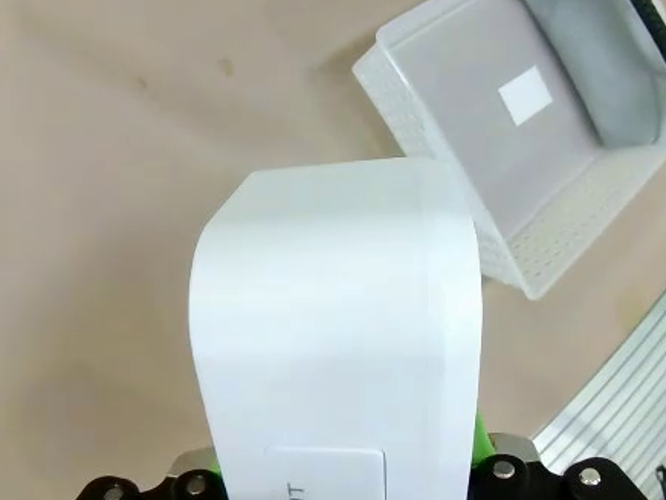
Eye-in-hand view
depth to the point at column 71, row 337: 34.0 centimeters
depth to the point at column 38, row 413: 33.3 centimeters
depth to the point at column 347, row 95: 39.8 centimeters
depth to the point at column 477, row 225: 37.6 centimeters
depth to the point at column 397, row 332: 7.9 centimeters
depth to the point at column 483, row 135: 43.9 centimeters
